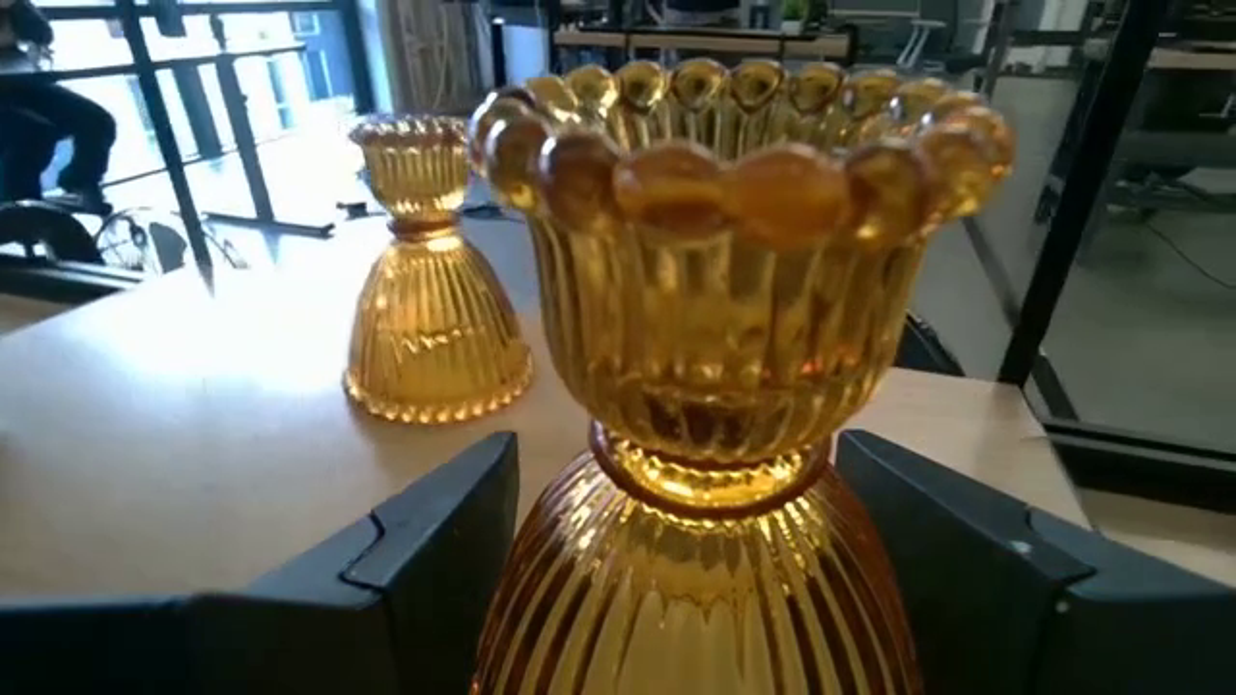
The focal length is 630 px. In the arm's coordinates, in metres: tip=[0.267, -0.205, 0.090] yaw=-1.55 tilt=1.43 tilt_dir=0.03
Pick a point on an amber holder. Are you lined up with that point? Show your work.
Amber holder: at (725, 367)
Going straight down, the gripper lands at: (691, 683)
Error right in the image: about 0.001 m
Error up in the image: about -0.032 m (as if seen from straight overhead; perspective puts the point's pixel above the landing spot)
Image right, in the arm's axes = (cos(yaw), sin(yaw)) = (cos(-1.55), sin(-1.55)) = (0.021, -1.000)
Image up, in the arm's axes = (-sin(yaw), cos(yaw)) = (1.000, 0.021)
Move = error right * image right + error up * image up = 0.001 * (0.021, -1.000) + (-0.032) * (1.000, 0.021) = (-0.032, -0.002) m
Goal = tip + move = (0.267, -0.205) + (-0.032, -0.002) = (0.235, -0.207) m
Length of the move = sqrt((-0.032)^2 + (-0.002)^2) = 0.032 m
Lined up (within 0.02 m)? 0.032 >= 0.02, so no
